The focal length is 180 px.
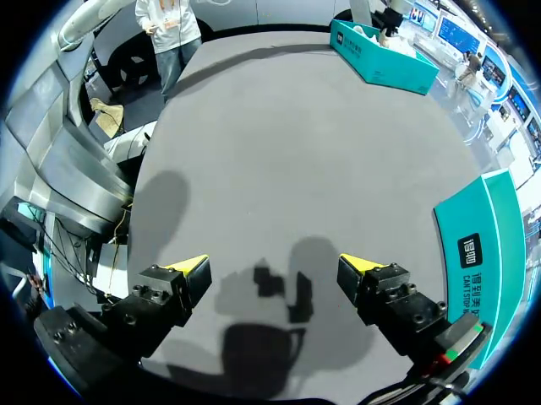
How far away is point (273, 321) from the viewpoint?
0.20 metres

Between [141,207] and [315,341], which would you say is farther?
[141,207]

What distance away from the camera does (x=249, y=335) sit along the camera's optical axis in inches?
7.69

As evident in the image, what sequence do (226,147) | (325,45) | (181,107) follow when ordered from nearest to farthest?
(226,147) → (181,107) → (325,45)

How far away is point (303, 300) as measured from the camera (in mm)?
216

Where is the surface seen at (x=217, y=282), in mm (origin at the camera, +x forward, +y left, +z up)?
(231, 83, -129)

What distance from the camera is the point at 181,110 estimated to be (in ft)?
1.30

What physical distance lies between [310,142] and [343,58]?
0.49 m

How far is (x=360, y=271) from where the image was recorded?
0.08 metres

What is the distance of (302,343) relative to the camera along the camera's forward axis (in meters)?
0.19

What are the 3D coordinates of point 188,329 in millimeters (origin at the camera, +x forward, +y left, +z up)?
(196, 133, -212)

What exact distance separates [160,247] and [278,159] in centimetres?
26.0

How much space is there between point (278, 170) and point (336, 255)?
0.17 meters

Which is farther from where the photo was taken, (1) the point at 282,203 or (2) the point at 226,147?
(2) the point at 226,147

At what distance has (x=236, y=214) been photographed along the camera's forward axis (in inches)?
10.75

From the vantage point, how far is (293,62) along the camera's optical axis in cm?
47.3

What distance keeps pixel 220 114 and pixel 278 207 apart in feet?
0.86

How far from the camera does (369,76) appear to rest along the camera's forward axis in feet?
1.30

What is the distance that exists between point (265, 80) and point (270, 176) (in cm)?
31.2

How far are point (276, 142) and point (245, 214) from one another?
0.15 meters

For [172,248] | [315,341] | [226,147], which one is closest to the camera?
[315,341]

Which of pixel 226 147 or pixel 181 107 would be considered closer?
pixel 226 147

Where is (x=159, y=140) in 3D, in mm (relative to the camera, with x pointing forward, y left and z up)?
(356, 279, 130)
